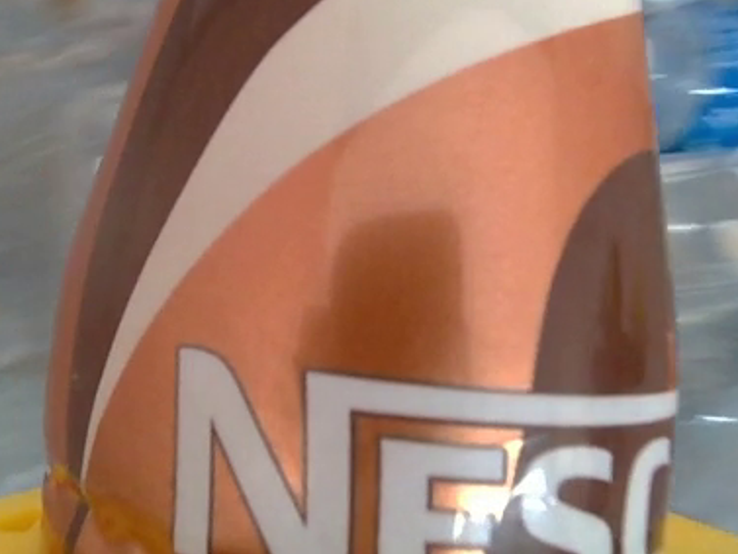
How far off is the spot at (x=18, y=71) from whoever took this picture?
It's 25.8 cm away.
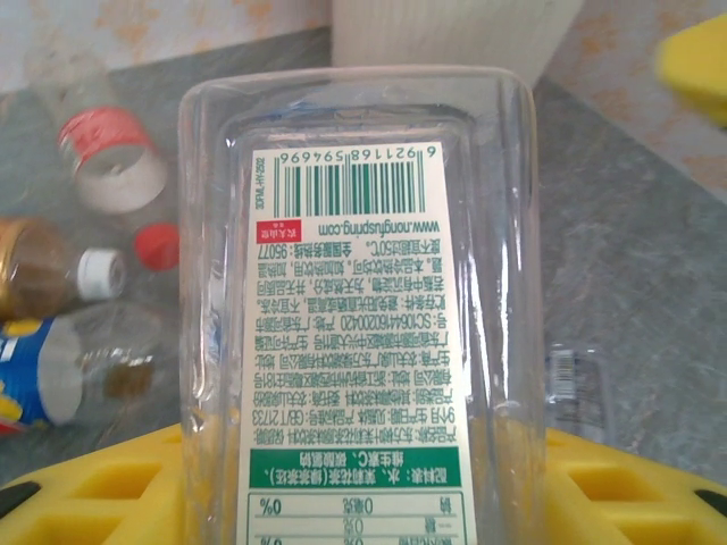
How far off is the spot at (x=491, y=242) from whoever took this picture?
It's 6.1 cm away.
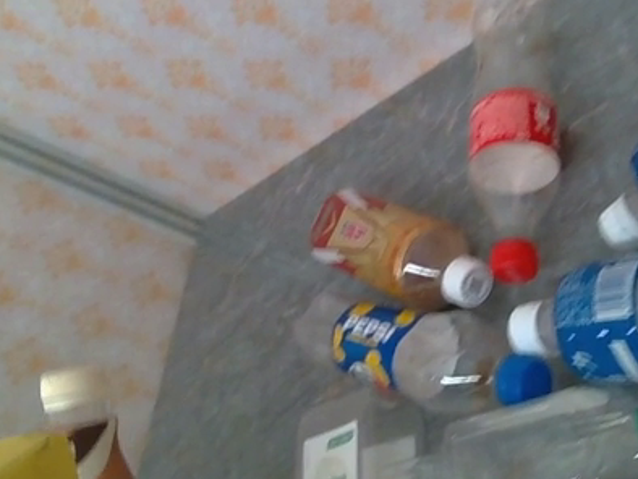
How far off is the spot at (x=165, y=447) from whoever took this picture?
It's 77.4 cm away.
